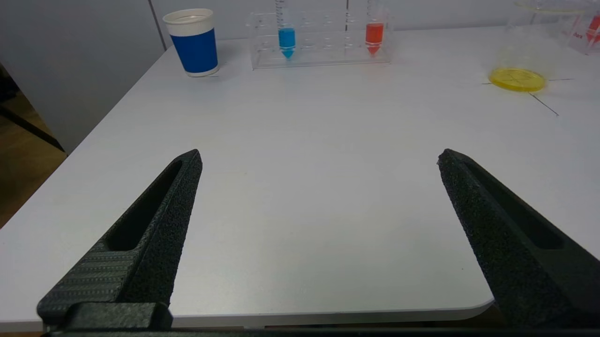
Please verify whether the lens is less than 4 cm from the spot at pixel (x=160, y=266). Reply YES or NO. NO
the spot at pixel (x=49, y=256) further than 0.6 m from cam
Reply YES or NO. NO
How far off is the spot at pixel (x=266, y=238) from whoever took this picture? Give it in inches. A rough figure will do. 10
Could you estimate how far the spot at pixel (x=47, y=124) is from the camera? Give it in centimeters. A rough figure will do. 87
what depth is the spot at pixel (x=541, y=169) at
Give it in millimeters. 304
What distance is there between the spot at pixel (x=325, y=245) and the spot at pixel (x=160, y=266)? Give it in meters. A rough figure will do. 0.18
